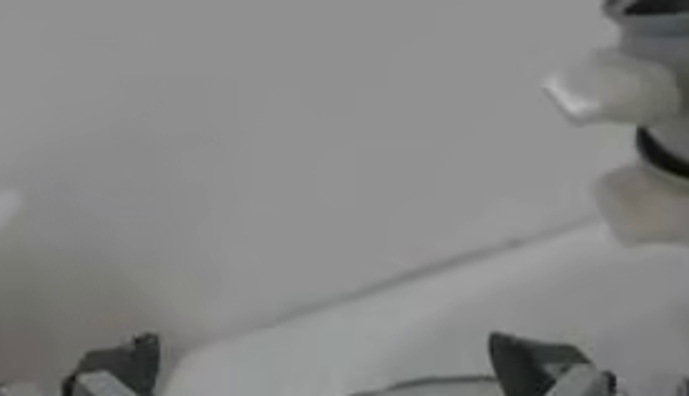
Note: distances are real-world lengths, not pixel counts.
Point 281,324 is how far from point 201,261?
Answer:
0.096 m
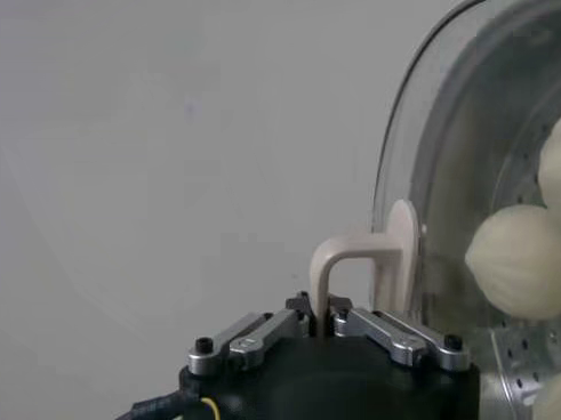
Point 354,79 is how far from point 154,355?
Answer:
0.477 m
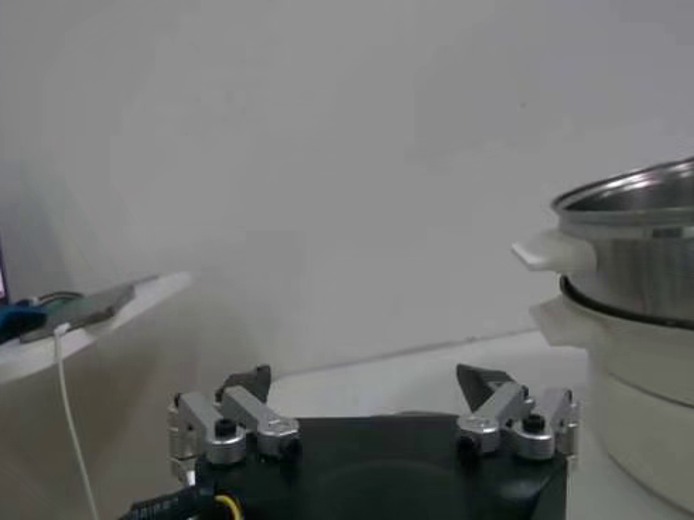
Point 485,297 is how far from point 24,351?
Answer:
0.579 m
